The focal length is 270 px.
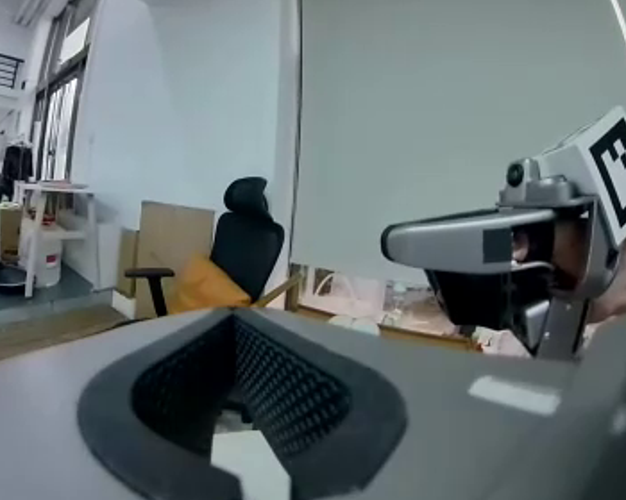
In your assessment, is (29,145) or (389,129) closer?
(389,129)

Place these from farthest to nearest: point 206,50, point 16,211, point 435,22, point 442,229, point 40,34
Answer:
point 40,34 > point 16,211 > point 206,50 > point 435,22 > point 442,229

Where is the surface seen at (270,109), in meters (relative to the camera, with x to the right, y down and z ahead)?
(-0.177, -0.664, 1.157)

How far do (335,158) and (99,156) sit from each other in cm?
198.5

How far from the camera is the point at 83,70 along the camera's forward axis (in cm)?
218.9

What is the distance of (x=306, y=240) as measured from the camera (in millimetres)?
1445

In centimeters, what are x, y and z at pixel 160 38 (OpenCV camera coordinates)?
(-103.6, -150.4, 131.1)

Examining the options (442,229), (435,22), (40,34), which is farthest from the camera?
(40,34)

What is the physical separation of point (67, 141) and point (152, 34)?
250.4 centimetres

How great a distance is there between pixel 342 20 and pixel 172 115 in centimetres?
118.0

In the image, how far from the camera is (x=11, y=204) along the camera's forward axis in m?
1.533

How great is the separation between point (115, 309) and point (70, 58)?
3935mm

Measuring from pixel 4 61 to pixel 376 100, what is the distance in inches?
292.05

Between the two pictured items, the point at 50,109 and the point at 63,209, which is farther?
the point at 50,109

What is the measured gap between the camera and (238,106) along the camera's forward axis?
1212mm

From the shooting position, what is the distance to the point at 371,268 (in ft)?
4.467

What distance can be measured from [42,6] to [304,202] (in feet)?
22.947

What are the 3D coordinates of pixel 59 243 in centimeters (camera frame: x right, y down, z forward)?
(-178.7, 7.0, 142.5)

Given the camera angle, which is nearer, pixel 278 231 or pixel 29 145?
pixel 278 231

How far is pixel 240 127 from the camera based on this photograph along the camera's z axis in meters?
1.229

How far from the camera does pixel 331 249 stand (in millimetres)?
1408

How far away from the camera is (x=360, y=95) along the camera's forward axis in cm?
121.3

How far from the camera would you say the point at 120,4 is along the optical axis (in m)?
1.399
